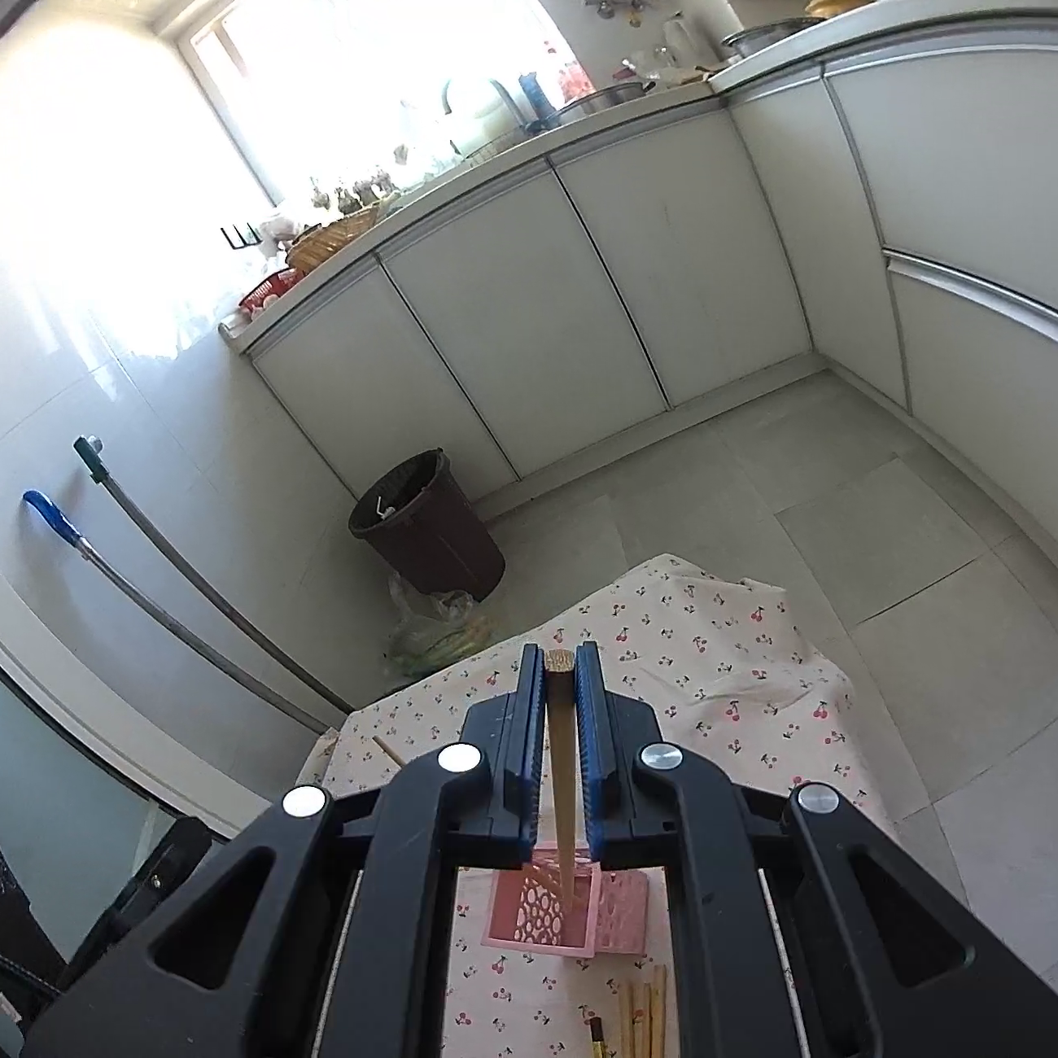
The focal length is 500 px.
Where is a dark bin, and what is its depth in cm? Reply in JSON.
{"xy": [436, 541], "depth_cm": 99.8}
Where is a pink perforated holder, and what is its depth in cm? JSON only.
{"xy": [608, 920], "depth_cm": 24.0}
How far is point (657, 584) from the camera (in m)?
0.530
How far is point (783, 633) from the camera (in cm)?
46.8
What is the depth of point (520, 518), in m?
1.301
